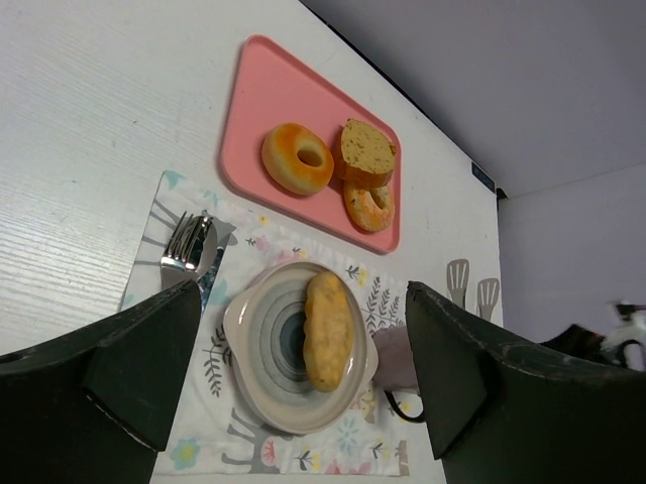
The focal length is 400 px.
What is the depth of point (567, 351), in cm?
50.9
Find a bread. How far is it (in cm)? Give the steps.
Pixel: (364, 153)
Opposite edges: (337, 144), (393, 167)
Span in pixels = √((393 - 337)² + (167 - 144)²) = 61 px
Physical span ≈ 8.2 cm
Depth = focal length × physical span / span in pixels = 400 × 8.2 / 61 = 53.8 cm
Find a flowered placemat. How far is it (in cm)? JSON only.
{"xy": [218, 436], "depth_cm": 36.7}
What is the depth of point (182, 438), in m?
0.35
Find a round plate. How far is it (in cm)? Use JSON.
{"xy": [265, 317], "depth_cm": 42.1}
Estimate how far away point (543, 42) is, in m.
0.61
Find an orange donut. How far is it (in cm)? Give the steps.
Pixel: (297, 158)
Opposite edges: (270, 132), (324, 186)
Span in pixels = √((324 - 270)² + (186 - 132)²) = 76 px
Physical span ≈ 9.1 cm
Depth = focal length × physical span / span in pixels = 400 × 9.1 / 76 = 47.9 cm
